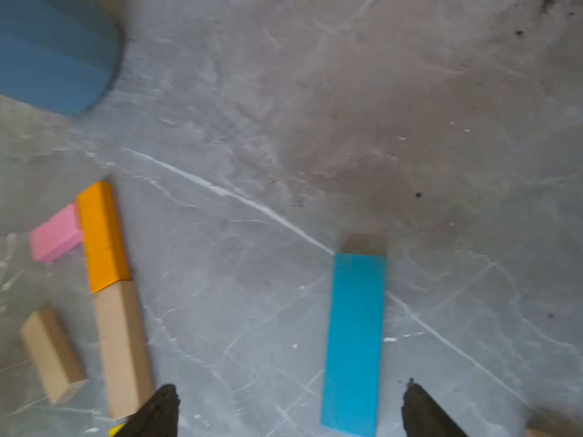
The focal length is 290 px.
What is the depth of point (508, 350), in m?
0.150
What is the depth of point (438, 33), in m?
0.190
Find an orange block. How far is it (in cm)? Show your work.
Pixel: (96, 201)
Opposite edges: (90, 186), (111, 284)
Size in the image = √((111 - 90)² + (284 - 186)²) = 100 px
Actual size ≈ 8.8 cm
Depth = focal length · actual size / size in the image = 290 · 8.8 / 100 = 25.5 cm
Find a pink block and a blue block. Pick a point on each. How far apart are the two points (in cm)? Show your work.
Pink block: pixel (58, 234), depth ≈ 27.0 cm
Blue block: pixel (354, 337), depth ≈ 16.3 cm
Offset across the image ≈ 25.3 cm
Depth offset = 27.0 - 16.3 = 10.7 cm
Straight-line distance = √(offset across the image² + depth offset²) = √(25.3² + 10.7²) = 27.5 cm
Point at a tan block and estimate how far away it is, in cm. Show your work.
Pixel: (55, 359)
Opposite edges: (34, 312), (71, 397)
Size in the image = √((71 - 34)² + (397 - 312)²) = 93 px
Actual size ≈ 8.1 cm
Depth = focal length · actual size / size in the image = 290 · 8.1 / 93 = 25.3 cm
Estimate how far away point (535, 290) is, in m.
0.150
